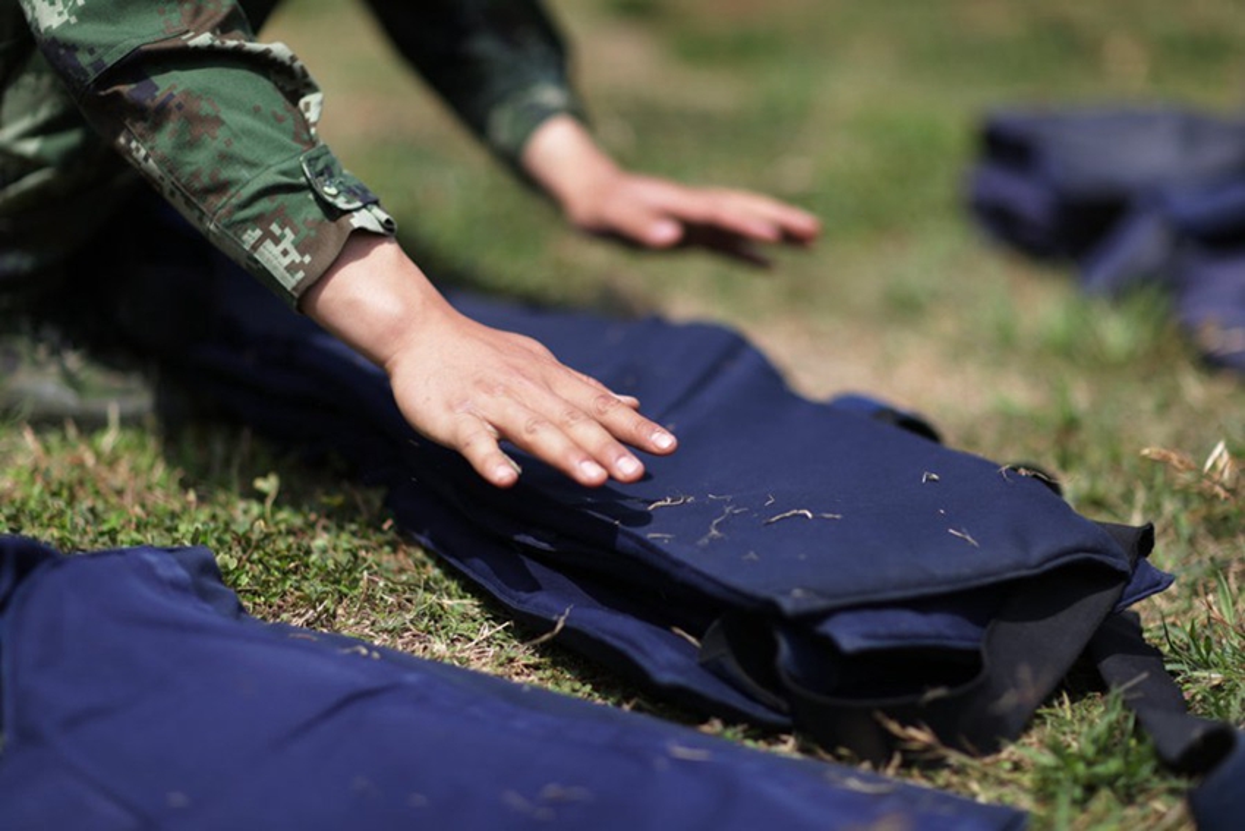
Operator: The sleeve cuff @ [302, 220] is how far from the camera? Tell me briefly.
Robot: Somewhere near 113.4 cm.
